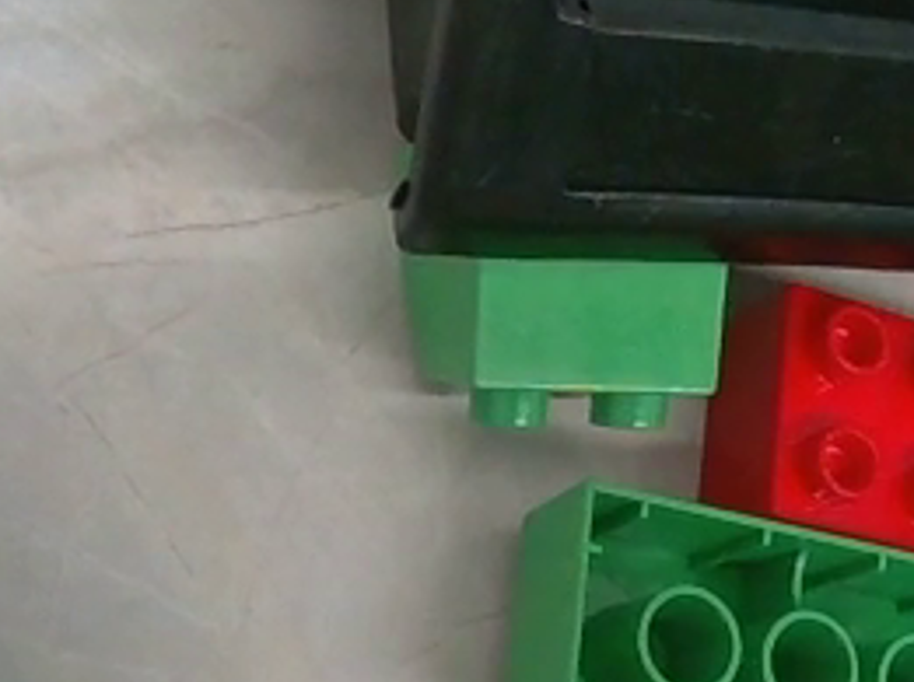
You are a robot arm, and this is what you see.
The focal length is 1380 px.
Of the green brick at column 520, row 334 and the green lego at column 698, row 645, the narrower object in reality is the green brick.
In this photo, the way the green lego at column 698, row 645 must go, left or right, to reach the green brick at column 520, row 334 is left.
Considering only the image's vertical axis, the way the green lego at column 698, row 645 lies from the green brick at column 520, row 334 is down.
